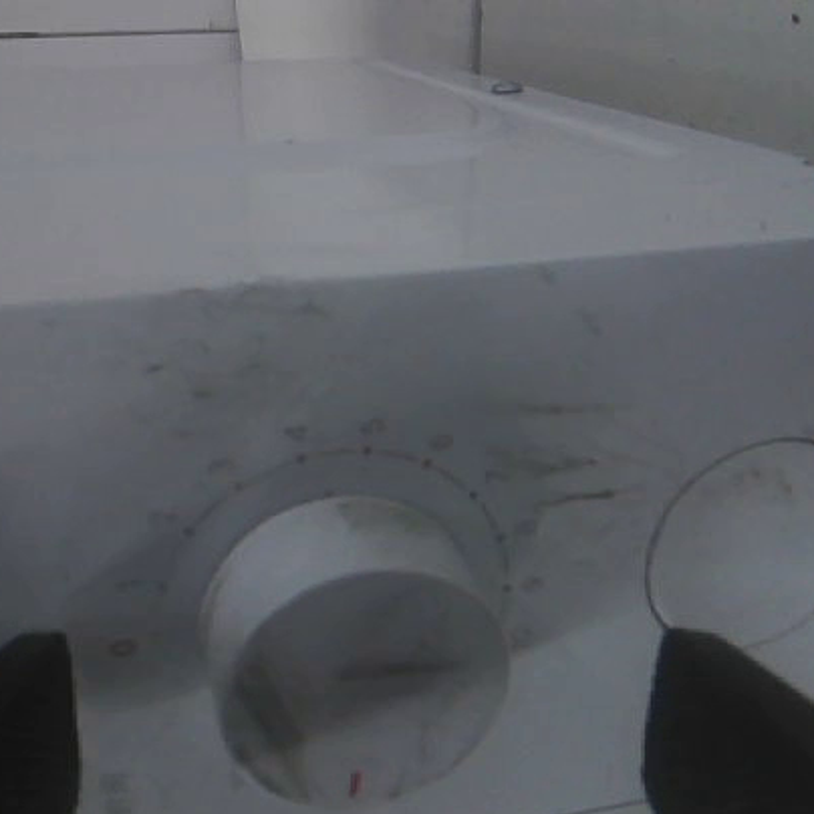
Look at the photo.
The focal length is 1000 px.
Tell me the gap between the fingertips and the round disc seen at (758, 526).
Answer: 66 millimeters
